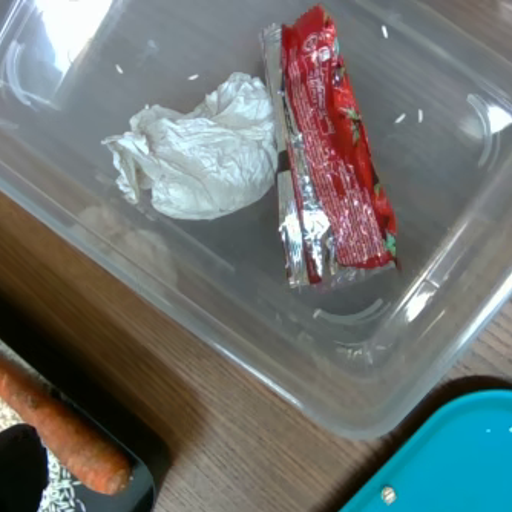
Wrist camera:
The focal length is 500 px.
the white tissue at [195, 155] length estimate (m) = 0.09
